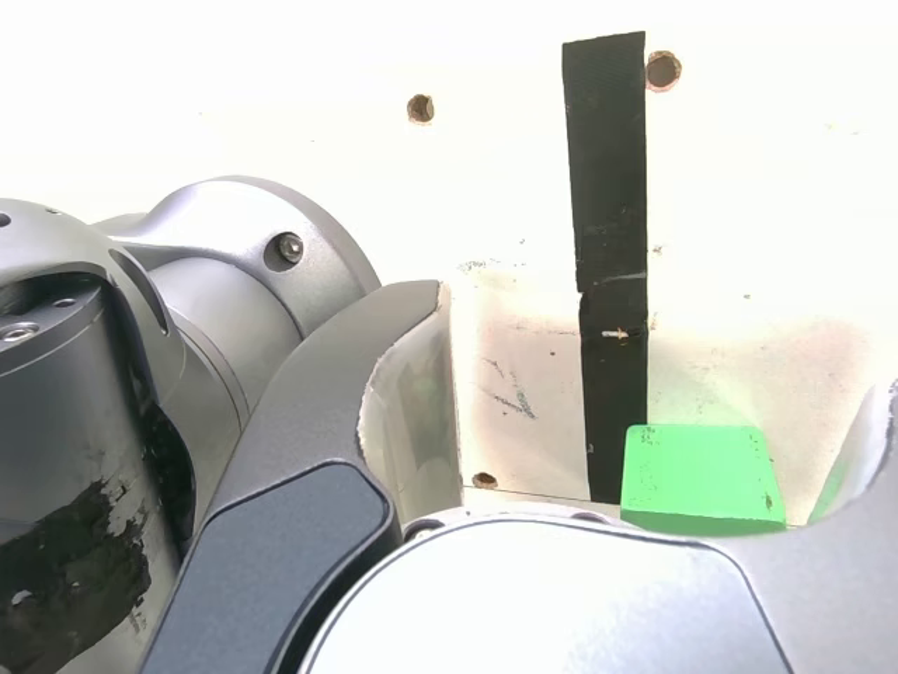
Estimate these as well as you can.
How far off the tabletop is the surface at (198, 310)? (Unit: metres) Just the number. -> 0.047
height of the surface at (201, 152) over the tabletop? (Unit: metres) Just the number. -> 0.000
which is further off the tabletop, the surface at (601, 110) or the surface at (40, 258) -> surface at (40, 258)
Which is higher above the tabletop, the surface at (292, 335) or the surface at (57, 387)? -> surface at (57, 387)
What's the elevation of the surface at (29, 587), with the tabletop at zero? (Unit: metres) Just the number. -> 0.116
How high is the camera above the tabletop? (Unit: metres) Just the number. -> 0.156
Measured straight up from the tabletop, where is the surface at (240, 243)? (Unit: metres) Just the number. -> 0.020
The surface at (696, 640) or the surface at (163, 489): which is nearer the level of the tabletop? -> surface at (163, 489)
